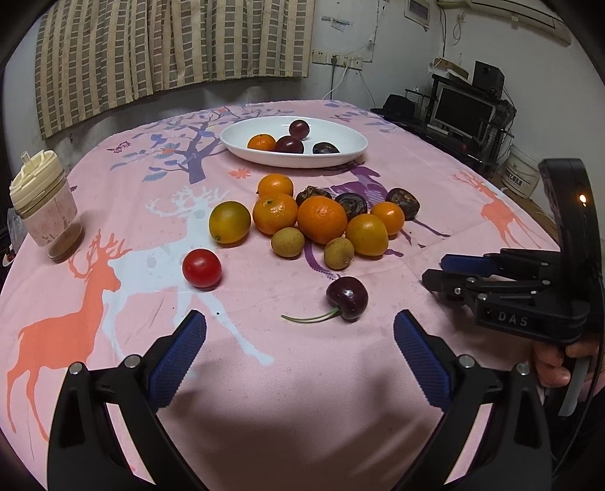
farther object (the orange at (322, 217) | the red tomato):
The orange.
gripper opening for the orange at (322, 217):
4.4 centimeters.
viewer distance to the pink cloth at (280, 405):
11.3 centimeters.
